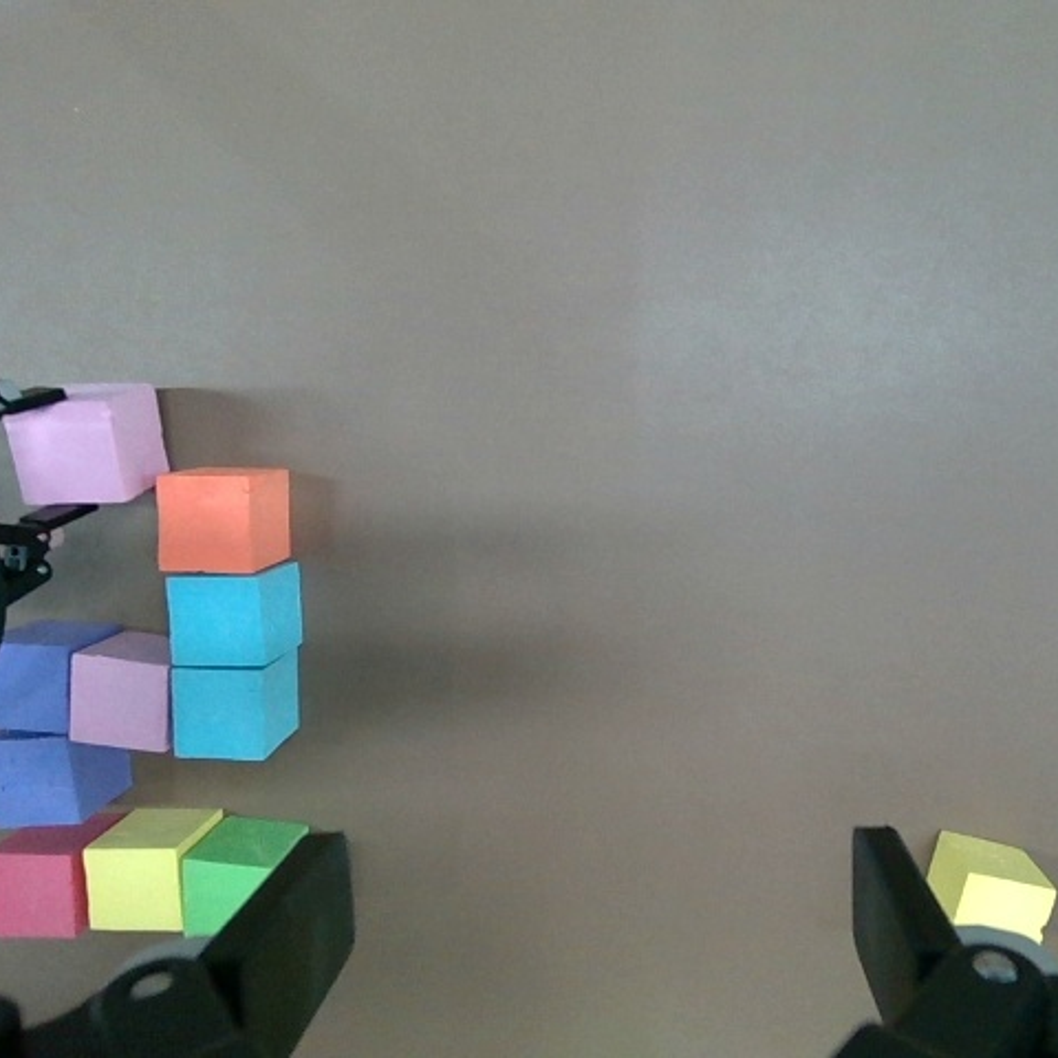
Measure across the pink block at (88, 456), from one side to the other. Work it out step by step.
Actual size ≈ 7.2 cm
Opposite edges: (76, 387), (96, 502)
Apparent size = sqrt((96 - 76)^2 + (502 - 387)^2) = 117 px
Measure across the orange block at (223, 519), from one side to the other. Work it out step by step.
Actual size ≈ 6.5 cm
Opposite edges: (223, 468), (223, 571)
Apparent size = 571 - 468 = 103 px
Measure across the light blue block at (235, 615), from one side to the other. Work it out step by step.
Actual size ≈ 5.9 cm
Opposite edges: (232, 576), (239, 666)
Apparent size = sqrt((239 - 232)^2 + (666 - 576)^2) = 90 px
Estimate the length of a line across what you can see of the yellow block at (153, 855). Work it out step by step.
Actual size ≈ 8.1 cm
Opposite edges: (153, 810), (153, 929)
Apparent size = 929 - 810 = 119 px
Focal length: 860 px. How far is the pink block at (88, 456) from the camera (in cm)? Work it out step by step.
Depth = focal length * actual size / apparent size = 860 * 7.2 / 117 = 52.9 cm
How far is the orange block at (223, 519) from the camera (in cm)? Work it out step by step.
Depth = focal length * actual size / apparent size = 860 * 6.5 / 103 = 54.3 cm
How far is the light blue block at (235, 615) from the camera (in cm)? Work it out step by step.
Depth = focal length * actual size / apparent size = 860 * 5.9 / 90 = 56.4 cm
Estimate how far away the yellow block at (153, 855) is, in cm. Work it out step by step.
Depth = focal length * actual size / apparent size = 860 * 8.1 / 119 = 58.5 cm
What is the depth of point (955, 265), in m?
0.564
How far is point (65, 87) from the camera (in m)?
0.552
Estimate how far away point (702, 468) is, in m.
0.585
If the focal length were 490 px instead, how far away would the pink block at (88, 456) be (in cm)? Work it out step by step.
Depth = focal length * actual size / apparent size = 490 * 7.2 / 117 = 30.2 cm
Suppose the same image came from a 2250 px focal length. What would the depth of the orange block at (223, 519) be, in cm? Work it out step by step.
Depth = focal length * actual size / apparent size = 2250 * 6.5 / 103 = 142.0 cm
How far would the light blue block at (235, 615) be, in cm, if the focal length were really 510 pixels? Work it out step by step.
Depth = focal length * actual size / apparent size = 510 * 5.9 / 90 = 33.4 cm
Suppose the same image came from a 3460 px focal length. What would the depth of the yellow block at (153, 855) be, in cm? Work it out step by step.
Depth = focal length * actual size / apparent size = 3460 * 8.1 / 119 = 235.5 cm
